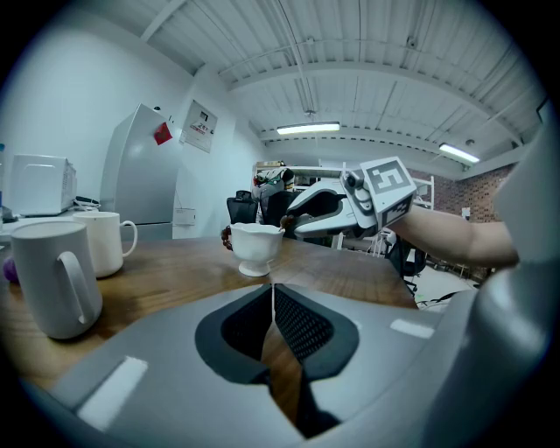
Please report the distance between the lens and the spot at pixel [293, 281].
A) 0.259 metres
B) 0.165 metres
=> A)
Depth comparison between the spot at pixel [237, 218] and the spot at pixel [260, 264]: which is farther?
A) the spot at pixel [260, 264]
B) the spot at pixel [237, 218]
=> B)
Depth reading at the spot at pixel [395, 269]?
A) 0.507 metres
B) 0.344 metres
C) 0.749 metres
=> B)
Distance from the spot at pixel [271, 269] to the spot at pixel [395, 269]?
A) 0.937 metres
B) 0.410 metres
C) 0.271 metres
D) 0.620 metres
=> B)
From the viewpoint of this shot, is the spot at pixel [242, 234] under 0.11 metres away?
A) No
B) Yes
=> A)
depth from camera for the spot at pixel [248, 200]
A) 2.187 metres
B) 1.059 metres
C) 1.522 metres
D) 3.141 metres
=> C)
